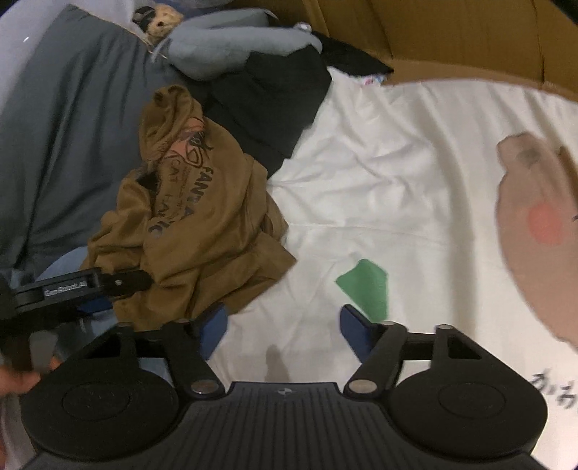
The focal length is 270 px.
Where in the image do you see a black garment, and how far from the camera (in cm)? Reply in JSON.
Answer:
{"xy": [267, 105], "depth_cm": 28.9}

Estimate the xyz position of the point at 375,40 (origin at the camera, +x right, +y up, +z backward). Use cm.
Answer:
(17.6, 42.2, -41.0)

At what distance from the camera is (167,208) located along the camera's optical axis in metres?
0.22

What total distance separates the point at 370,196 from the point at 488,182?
0.10 m

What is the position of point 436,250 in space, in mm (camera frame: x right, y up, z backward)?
(98, -3, -161)

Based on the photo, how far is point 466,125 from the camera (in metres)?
0.20

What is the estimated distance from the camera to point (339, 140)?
0.28 meters

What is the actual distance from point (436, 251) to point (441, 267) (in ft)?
0.04

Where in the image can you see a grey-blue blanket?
(65, 137)

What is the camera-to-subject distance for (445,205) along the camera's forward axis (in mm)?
175

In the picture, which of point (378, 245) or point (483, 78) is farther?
point (483, 78)

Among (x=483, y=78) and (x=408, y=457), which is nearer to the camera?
(x=408, y=457)

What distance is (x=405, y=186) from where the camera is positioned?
204 millimetres

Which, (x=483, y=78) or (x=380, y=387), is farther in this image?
(x=483, y=78)

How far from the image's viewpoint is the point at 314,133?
296mm

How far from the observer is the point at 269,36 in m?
0.30

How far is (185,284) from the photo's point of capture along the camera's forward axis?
19.9 centimetres

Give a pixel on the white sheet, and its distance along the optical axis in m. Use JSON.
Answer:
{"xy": [397, 174], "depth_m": 0.215}

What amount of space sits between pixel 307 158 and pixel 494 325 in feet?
0.77

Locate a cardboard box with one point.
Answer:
[452, 40]

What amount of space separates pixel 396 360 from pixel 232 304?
0.534ft
